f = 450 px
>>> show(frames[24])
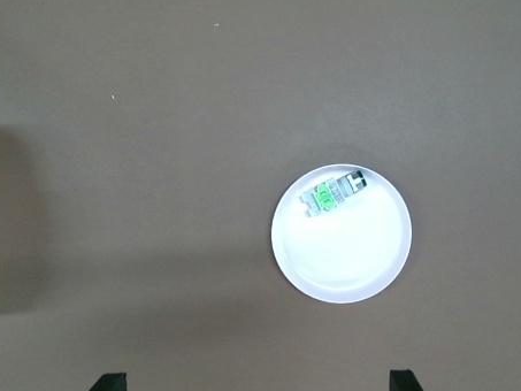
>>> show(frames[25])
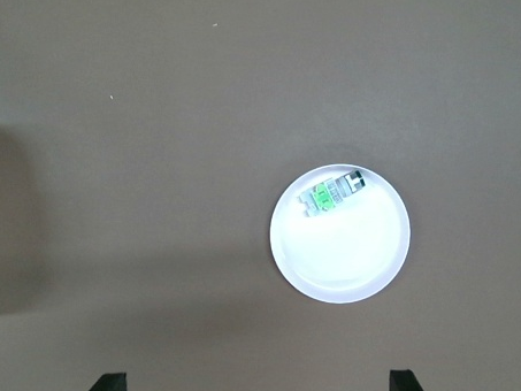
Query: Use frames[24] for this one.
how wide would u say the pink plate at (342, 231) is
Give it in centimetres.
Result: Approximately 19 centimetres.
